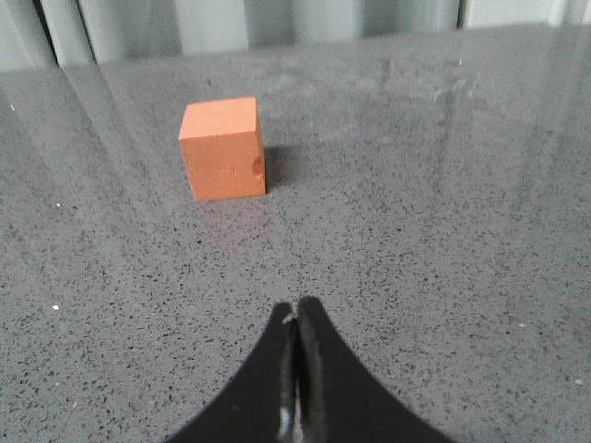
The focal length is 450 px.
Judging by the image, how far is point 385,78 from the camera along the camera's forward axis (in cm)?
54.3

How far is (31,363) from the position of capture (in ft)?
0.885

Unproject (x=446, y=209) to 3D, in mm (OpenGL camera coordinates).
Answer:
(117, 1, -347)

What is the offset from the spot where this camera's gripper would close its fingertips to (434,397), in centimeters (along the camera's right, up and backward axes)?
(7.0, -6.3, -11.8)

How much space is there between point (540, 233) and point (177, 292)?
0.830 feet

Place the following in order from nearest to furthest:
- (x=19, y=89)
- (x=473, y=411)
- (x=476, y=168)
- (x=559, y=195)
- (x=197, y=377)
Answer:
1. (x=473, y=411)
2. (x=197, y=377)
3. (x=559, y=195)
4. (x=476, y=168)
5. (x=19, y=89)

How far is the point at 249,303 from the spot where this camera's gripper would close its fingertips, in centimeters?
18.0

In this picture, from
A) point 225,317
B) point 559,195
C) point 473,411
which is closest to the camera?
point 473,411

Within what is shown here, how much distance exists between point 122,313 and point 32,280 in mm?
81

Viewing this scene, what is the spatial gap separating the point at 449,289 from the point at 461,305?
0.013 m

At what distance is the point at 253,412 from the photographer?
0.223 feet

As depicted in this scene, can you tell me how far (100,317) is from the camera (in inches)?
11.52

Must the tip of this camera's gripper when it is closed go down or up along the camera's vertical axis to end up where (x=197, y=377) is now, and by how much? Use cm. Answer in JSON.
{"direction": "down", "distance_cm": 6.1}

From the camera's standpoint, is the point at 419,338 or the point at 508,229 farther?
the point at 508,229

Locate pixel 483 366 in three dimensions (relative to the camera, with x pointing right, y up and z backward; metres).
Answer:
(0.102, -0.083, -0.245)

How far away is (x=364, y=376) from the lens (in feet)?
0.255

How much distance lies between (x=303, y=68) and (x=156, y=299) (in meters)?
0.390

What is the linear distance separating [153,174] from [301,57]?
0.987ft

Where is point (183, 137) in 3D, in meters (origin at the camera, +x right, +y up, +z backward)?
(-0.082, 0.055, -0.344)

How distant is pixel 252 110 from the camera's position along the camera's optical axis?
14.62 inches

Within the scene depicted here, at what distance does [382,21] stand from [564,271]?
485mm

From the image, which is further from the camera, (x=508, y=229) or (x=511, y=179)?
(x=511, y=179)

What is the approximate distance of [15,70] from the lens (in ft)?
2.172

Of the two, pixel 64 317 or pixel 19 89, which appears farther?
pixel 19 89

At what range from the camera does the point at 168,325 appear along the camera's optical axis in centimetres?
28.3

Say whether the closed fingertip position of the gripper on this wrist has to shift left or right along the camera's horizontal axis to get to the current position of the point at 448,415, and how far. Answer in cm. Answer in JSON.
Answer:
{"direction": "right", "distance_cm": 7.4}

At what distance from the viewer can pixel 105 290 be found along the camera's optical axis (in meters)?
0.311
